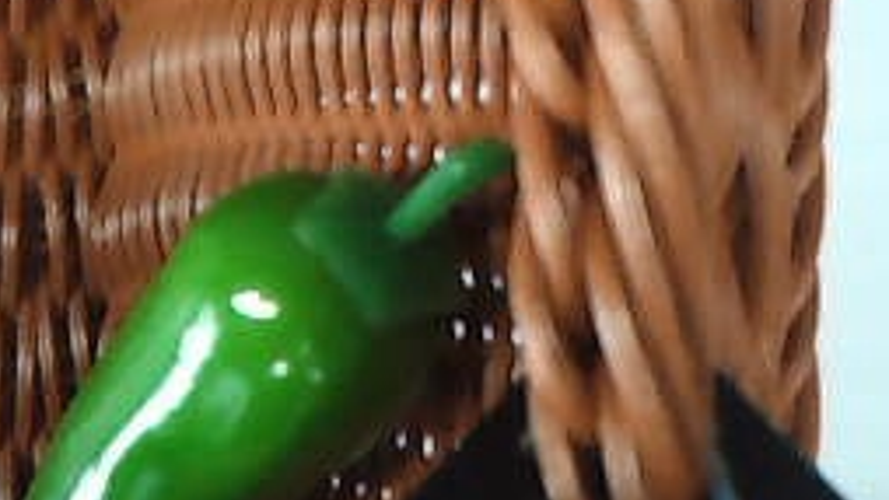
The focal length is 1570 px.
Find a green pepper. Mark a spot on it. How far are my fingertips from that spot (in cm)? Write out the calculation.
Where the fingertips would meet: at (635, 489), depth ≈ 12.3 cm
Green pepper: at (204, 424), depth ≈ 17.7 cm
Ahead = object depth - fingertip depth = 17.7 - 12.3 = 5.4 cm
Right of the fingertips ≈ -4.8 cm
Down from the fingertips ≈ 0.6 cm
Total distance = √(ahead² + right² + down²) = √(5.4² + (-4.8)² + 0.6²) = 7.2 cm
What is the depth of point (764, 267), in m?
0.129
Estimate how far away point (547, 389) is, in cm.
10.7
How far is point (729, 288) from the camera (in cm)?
11.6
